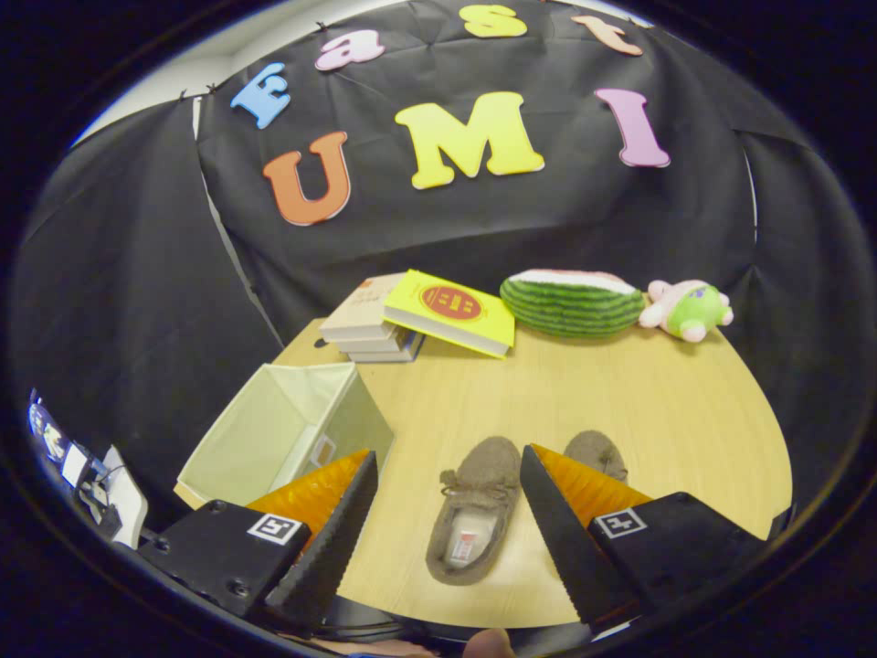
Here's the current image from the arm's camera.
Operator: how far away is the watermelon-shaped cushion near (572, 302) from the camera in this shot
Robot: The estimated depth of the watermelon-shaped cushion near (572, 302) from the camera is 52.1 cm.
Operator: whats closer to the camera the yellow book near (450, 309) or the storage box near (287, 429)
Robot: Measured from the camera, the closer of the yellow book near (450, 309) and the storage box near (287, 429) is the storage box.
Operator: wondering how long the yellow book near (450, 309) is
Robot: End to end, the yellow book near (450, 309) spans about 27.2 cm.
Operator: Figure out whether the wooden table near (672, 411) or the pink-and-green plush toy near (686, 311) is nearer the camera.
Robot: In this photo, of the pink-and-green plush toy near (686, 311) and the wooden table near (672, 411), the one closer to the camera is the wooden table.
